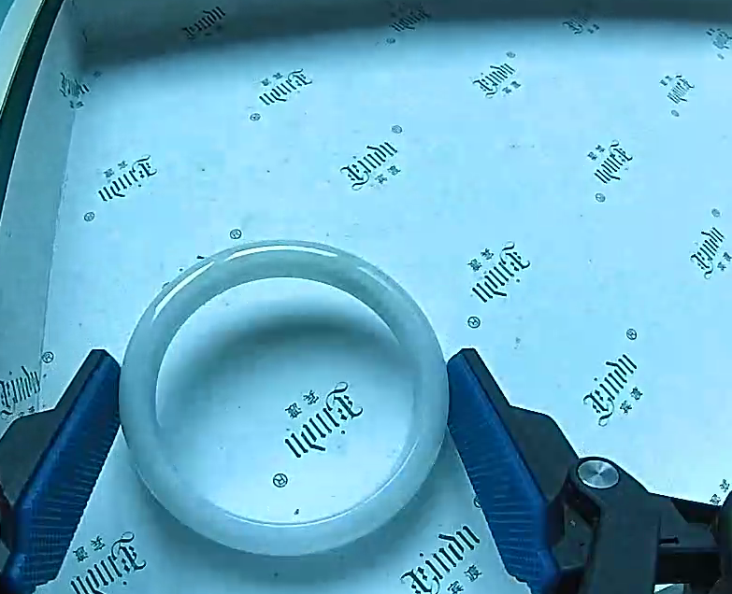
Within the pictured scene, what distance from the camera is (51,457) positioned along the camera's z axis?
7.9 centimetres

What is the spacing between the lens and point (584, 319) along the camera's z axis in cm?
14.3

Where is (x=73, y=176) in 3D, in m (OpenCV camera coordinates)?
(-0.089, -0.035, 0.156)

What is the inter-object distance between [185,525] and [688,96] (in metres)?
0.217

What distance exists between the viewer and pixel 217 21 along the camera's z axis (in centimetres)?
18.7

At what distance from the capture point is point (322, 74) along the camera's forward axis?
18.1 cm

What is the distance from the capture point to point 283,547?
0.105m

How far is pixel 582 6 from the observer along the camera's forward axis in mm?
207

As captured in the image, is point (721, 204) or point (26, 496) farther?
point (721, 204)

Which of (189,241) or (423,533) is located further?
(189,241)

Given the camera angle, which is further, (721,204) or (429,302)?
(721,204)

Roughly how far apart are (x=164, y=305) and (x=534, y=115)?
13.0 cm

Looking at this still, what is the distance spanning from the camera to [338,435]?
0.127 metres

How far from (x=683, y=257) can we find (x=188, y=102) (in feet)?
0.536

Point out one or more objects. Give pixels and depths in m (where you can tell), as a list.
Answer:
- white printed box (566, 136): 0.172 m
- pale jade bangle (286, 398)

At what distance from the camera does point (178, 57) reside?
0.600 feet

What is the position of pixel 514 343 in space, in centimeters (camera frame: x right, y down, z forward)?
(3.7, 1.2, 13.9)

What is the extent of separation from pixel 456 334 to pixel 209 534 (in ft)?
0.241
